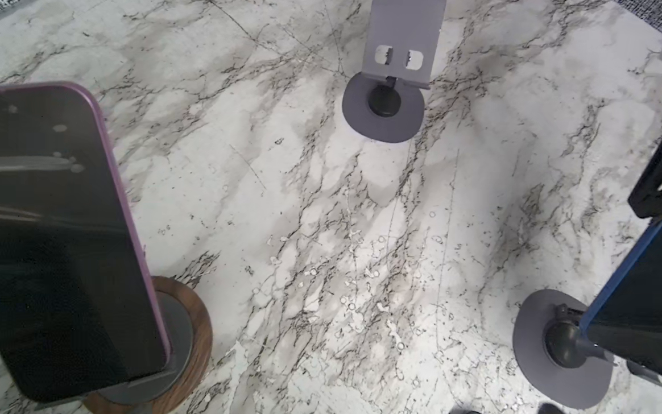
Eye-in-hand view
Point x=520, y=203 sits 349 mm from the camera.
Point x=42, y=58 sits 356 mm from the camera.
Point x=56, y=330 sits 184 mm from the camera.
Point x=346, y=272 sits 308 mm from the camera.
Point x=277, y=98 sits 365 mm from the camera.
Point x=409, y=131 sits 366 mm from the camera.
